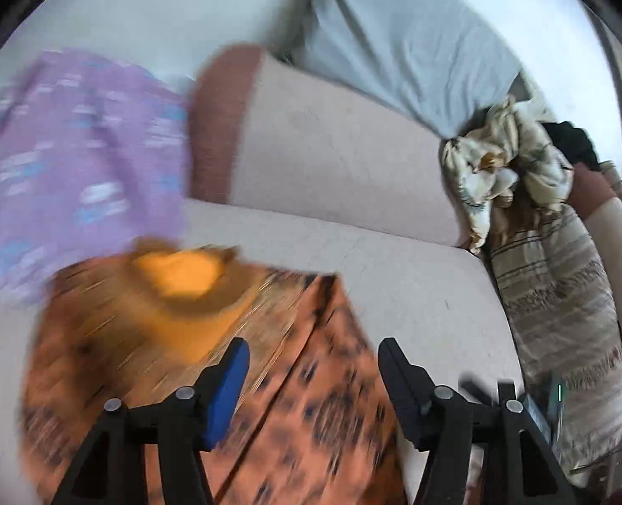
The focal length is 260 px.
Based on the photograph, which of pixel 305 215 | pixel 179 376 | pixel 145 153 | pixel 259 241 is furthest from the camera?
pixel 305 215

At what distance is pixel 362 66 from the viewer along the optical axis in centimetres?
40.3

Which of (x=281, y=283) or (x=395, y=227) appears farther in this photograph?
(x=395, y=227)

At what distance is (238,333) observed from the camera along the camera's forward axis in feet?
0.90

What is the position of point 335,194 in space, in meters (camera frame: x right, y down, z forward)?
(0.044, -0.104, 0.451)

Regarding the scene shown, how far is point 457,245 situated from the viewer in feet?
2.09

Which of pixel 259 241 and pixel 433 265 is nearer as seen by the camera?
pixel 259 241

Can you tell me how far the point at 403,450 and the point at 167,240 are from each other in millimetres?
414

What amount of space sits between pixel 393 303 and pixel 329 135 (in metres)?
0.30

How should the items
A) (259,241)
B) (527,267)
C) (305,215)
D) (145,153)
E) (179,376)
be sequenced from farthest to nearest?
(527,267), (305,215), (259,241), (145,153), (179,376)

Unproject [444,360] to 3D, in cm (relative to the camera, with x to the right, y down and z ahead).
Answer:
(24.2, 19.1, 39.3)

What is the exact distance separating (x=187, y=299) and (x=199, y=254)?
0.06 metres

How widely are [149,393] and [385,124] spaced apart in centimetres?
54.9

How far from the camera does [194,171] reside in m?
0.36

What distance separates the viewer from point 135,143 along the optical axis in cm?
27.4

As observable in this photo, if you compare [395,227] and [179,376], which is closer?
[179,376]

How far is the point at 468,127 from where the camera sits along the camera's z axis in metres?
0.52

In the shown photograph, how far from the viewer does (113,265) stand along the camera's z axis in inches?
8.92

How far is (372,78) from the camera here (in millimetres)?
424

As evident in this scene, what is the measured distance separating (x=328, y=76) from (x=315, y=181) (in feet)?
0.72

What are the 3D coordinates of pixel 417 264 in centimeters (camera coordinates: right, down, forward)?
(22.5, 2.3, 51.9)

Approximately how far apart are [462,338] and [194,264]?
504mm

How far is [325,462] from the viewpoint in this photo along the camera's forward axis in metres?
0.21
